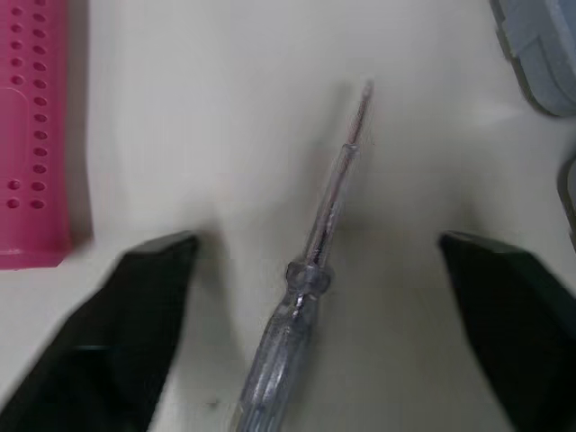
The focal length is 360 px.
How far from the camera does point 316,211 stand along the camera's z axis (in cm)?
10.6

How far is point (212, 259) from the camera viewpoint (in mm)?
101

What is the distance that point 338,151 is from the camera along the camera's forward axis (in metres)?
0.110

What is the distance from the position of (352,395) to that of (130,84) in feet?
0.365

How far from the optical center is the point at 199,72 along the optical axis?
0.111m

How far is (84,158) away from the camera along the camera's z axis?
0.102 m

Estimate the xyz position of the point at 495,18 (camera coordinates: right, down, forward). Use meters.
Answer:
(0.073, -0.069, 0.123)

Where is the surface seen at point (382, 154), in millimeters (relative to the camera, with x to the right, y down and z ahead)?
(29, -19, 110)

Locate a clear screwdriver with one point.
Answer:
(310, 271)

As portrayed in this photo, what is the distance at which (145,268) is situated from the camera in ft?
0.235

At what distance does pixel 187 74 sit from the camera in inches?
4.35

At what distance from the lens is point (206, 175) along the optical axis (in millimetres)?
105

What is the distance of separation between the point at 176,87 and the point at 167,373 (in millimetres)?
81

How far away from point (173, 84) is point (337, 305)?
0.083 m

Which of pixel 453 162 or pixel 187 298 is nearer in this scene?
pixel 187 298

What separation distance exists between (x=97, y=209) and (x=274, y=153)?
0.053 meters

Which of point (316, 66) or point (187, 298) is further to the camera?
point (316, 66)
